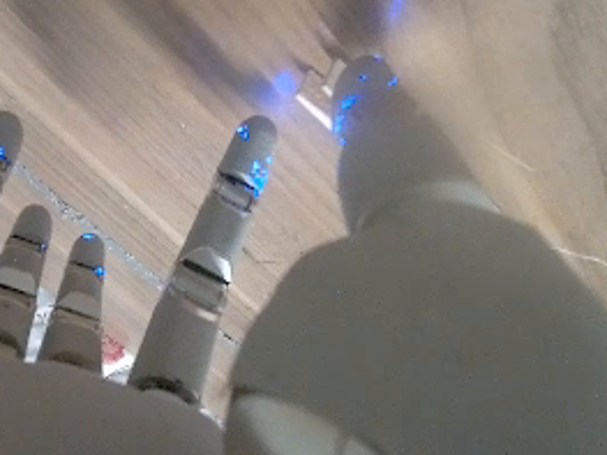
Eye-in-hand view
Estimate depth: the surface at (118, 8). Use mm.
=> 160
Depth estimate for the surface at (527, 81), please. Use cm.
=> 14.4
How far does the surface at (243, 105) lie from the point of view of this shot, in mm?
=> 180
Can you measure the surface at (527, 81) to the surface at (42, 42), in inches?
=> 6.3
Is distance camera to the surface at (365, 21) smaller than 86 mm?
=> no
